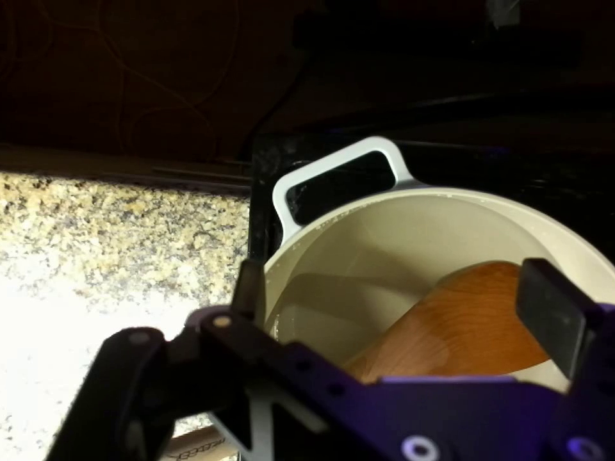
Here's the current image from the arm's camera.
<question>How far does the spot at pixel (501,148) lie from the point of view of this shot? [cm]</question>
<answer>36.7 centimeters</answer>
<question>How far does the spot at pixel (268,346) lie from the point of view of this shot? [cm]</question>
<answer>10.2 centimeters</answer>
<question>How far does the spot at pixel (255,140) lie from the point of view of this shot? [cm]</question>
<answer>38.0 centimeters</answer>
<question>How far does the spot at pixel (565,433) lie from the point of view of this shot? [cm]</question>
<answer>7.2 centimeters</answer>
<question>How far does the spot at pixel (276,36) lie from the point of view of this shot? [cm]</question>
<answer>125.4 centimeters</answer>
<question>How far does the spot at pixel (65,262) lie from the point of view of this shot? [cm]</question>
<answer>50.4 centimeters</answer>
